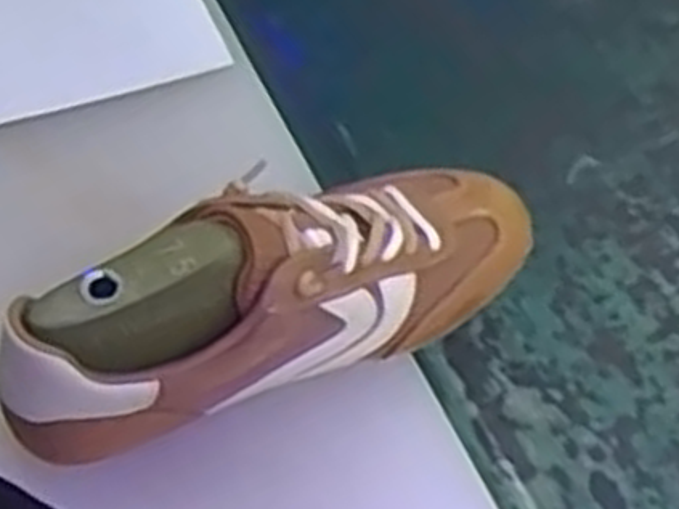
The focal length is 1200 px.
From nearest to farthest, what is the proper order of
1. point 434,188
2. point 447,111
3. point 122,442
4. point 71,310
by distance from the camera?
point 71,310
point 122,442
point 434,188
point 447,111

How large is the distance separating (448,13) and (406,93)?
0.263 ft

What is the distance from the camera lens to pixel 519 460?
59.2cm

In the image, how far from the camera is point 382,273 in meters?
0.520

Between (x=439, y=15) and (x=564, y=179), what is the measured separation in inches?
5.87

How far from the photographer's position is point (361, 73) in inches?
29.60

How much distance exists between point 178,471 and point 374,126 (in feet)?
0.937

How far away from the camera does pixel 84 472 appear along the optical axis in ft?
1.688

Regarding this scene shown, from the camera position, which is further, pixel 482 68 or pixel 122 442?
pixel 482 68

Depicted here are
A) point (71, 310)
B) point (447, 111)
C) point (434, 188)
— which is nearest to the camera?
point (71, 310)

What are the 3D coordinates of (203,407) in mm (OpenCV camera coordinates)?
(-57, 64, 508)

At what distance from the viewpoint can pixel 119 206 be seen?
2.063 ft

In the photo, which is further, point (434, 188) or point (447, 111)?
point (447, 111)

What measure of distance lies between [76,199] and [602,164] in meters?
0.311

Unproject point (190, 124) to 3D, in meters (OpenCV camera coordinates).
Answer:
(-0.081, -0.071, 0.647)

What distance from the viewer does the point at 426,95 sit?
0.749 metres

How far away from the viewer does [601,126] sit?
0.747 meters

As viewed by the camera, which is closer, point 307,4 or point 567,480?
point 567,480

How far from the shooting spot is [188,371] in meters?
0.488

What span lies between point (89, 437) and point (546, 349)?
25.7 cm

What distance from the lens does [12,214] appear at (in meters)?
0.610

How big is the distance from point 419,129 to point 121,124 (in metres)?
0.191

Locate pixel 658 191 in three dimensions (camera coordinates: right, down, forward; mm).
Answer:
(184, -37, 720)
